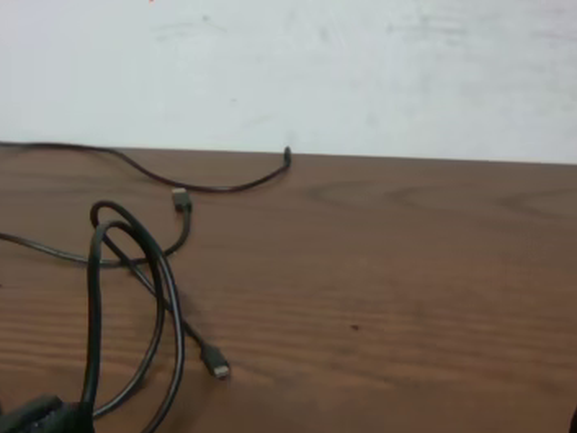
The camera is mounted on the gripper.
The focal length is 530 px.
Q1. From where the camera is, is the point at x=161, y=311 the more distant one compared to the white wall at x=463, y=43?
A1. no

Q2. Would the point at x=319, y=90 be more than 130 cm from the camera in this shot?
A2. no

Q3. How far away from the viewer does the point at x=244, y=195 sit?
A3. 53.9 cm

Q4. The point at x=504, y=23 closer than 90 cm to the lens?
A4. yes

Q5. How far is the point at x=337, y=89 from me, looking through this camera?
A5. 58.7 cm

